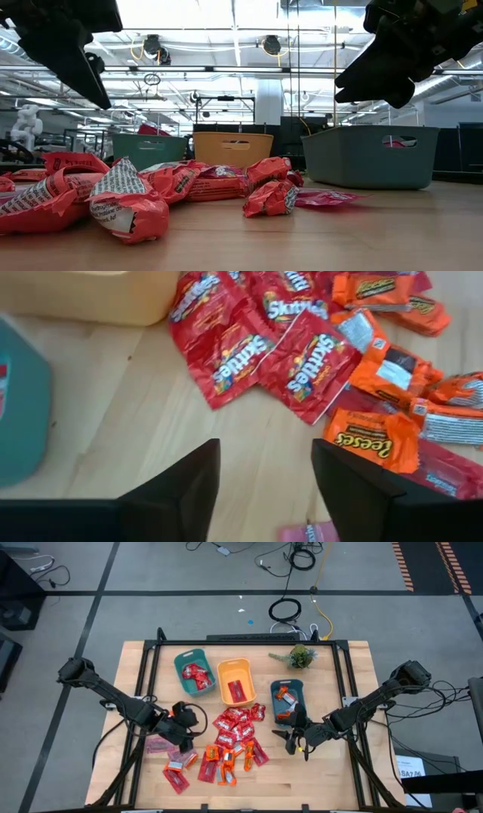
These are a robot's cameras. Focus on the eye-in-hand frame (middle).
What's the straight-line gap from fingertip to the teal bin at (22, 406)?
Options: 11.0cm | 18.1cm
18.1cm
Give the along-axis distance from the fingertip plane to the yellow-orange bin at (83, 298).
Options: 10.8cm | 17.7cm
10.8cm
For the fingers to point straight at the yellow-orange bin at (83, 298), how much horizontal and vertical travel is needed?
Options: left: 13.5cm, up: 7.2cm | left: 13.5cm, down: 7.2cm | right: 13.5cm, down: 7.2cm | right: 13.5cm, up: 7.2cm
left: 13.5cm, up: 7.2cm
